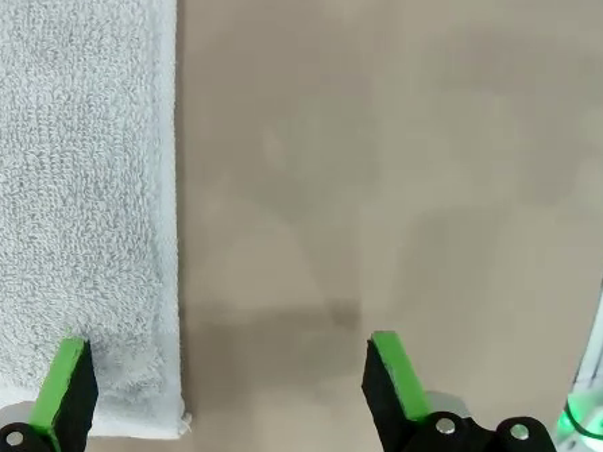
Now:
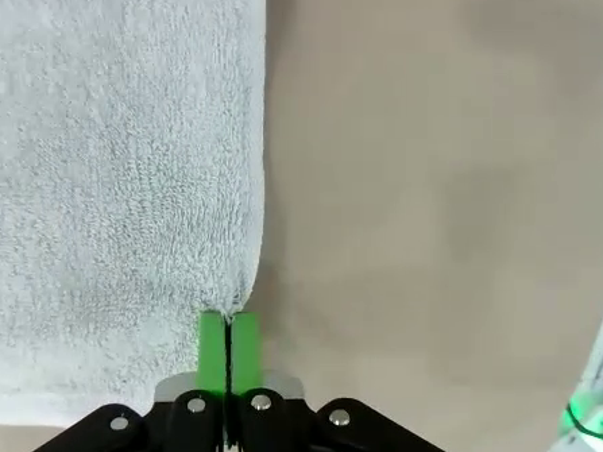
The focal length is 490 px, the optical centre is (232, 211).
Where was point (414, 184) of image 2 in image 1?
[377, 110]
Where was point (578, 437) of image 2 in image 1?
[579, 441]
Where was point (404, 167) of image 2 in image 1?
[364, 91]
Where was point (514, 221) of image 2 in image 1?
[495, 159]
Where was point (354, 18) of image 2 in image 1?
out of view
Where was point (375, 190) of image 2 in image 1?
[333, 117]
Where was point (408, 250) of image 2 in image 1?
[376, 188]
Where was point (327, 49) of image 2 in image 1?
out of view
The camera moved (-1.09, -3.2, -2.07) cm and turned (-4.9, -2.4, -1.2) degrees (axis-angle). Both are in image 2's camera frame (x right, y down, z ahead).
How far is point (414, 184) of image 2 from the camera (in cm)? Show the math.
Same point in image 1: (377, 110)
Lens distortion: too large to triangulate
Estimated depth ≈ 15.6 cm
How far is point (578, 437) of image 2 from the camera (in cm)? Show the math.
Same point in image 1: (579, 441)
Lens distortion: too large to triangulate
Estimated depth ≈ 36.0 cm
